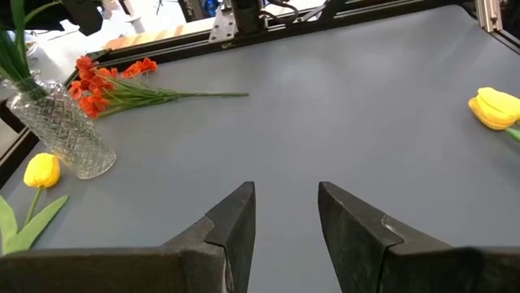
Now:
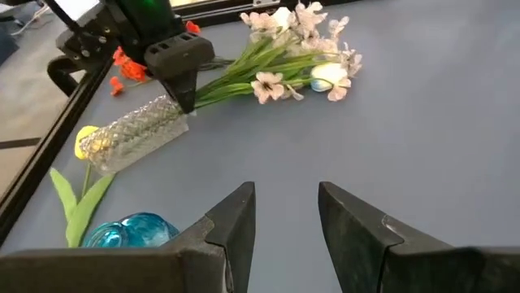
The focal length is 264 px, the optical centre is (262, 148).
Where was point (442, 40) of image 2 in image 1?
[382, 65]
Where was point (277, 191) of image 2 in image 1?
hidden
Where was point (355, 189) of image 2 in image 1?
[294, 214]
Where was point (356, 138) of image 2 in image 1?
[298, 163]
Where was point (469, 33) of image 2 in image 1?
[405, 58]
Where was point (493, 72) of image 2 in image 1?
[427, 93]
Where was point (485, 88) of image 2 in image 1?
[420, 107]
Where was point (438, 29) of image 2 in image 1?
[378, 56]
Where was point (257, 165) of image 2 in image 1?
[199, 196]
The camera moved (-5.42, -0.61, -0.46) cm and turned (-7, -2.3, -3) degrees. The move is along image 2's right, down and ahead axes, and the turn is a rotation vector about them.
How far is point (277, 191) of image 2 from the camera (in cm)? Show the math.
In image 1: hidden, so can't triangulate
Depth ≈ 27.7 cm
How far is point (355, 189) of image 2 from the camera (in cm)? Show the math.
In image 1: (294, 214)
Lens distortion: small
Corrected for the turn = (294, 214) rotated by (7, 2.3, 3) degrees = (301, 183)
Parallax in x = 301 − 355 = -54 px
Pixels from centre = 301 − 262 = 39 px
Depth = (focal length × move right − pixels from centre × move ahead) ÷ parallax = (264 × (-5.42) − 39 × (-0.46)) ÷ (-54) = (-1430.88 − (-17.94)) ÷ (-54) = -1412.94 ÷ (-54) = 26.2 cm
